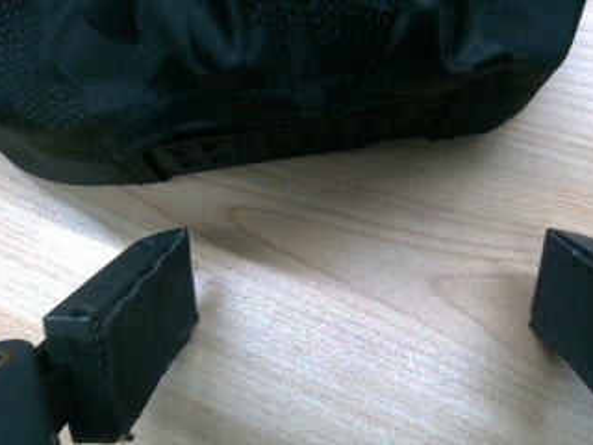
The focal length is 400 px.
Operator: Of the spot at pixel column 492, row 99 and the spot at pixel column 471, row 23, which sits deeper in the scene? Answer in a sentence.
Robot: As for the spot at pixel column 492, row 99 and the spot at pixel column 471, row 23, the farther away is the spot at pixel column 492, row 99.
Operator: camera to the spot at pixel column 525, row 319 distance pls
A rough figure will do. Answer in a sentence.
Robot: In this image, the depth of the spot at pixel column 525, row 319 is roughly 0.10 metres.
Operator: Which of the spot at pixel column 375, row 73 and the spot at pixel column 314, row 256 is the camera farther from? Answer in a sentence.
Robot: Of the spot at pixel column 375, row 73 and the spot at pixel column 314, row 256, the one sitting further away is the spot at pixel column 314, row 256.
